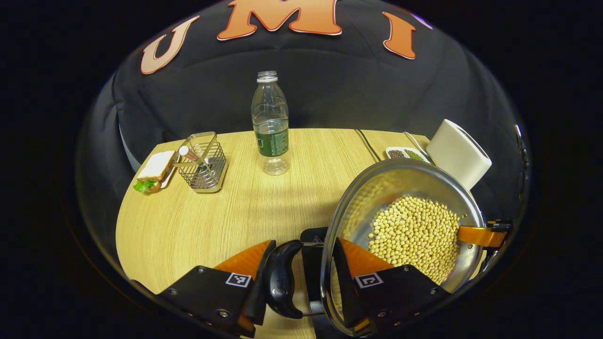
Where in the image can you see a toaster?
(459,153)

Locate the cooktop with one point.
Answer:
[311,240]

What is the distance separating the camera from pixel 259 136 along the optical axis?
0.244 meters

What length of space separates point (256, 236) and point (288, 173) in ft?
0.542

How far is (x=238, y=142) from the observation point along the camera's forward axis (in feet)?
1.353

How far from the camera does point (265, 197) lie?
278mm

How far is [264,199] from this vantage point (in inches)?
10.81

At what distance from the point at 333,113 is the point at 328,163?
0.258 m

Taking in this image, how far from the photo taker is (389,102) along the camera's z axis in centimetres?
44.2

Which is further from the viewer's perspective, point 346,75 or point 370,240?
point 346,75

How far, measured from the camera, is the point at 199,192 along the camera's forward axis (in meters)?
0.276

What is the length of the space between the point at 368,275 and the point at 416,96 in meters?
0.684

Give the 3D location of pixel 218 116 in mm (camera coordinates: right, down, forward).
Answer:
(-308, -233, 462)

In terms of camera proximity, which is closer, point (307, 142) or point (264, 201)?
point (264, 201)

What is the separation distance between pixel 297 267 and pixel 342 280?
15.4 centimetres

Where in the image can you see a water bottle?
[270,123]

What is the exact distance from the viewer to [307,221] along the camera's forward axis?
24.5 centimetres

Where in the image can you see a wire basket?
[201,162]

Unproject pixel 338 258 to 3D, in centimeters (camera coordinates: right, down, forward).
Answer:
(2.9, 7.7, 9.7)

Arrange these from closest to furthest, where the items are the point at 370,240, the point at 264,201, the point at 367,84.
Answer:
the point at 370,240 < the point at 264,201 < the point at 367,84

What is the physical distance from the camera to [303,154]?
37.3 centimetres
